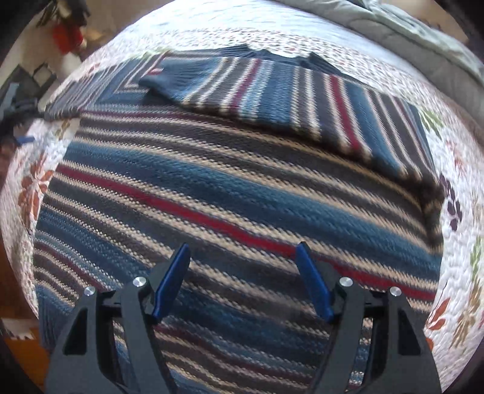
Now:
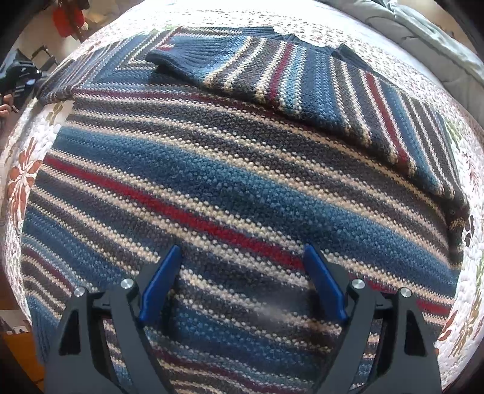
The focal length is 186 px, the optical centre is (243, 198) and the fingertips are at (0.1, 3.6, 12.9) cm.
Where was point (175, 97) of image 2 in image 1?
[162, 116]
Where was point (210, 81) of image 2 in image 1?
[187, 102]
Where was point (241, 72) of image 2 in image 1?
[212, 92]
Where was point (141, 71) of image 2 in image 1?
[135, 94]
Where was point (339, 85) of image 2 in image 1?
[299, 91]
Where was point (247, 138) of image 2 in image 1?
[214, 144]
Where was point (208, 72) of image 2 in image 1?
[186, 94]
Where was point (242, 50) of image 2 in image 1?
[217, 71]
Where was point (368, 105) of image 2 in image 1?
[326, 106]
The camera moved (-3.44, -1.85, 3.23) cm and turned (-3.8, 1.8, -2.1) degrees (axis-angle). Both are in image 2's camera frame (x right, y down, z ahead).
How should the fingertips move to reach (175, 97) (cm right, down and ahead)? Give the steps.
Match in image 1: (162, 116)
Lens distortion: too large to triangulate
Depth ≈ 15.1 cm
Right of the camera ≈ -6.6 cm
Down from the camera ≈ -9.8 cm
From the fingertips = (right, down, depth) − fingertips = (-6.6, -9.8, 15.1) − (0.1, 3.6, 12.9) = (-6.7, -13.4, 2.2) cm
Between the fingers? no
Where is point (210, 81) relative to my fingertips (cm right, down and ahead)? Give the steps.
Match in image 1: (187, 102)
Lens distortion: too large to triangulate
Depth ≈ 13.6 cm
Right of the camera ≈ -2.8 cm
Down from the camera ≈ -10.2 cm
From the fingertips = (right, down, depth) − fingertips = (-2.8, -10.2, 13.6) − (0.1, 3.6, 12.9) = (-2.9, -13.8, 0.7) cm
Between the fingers? no
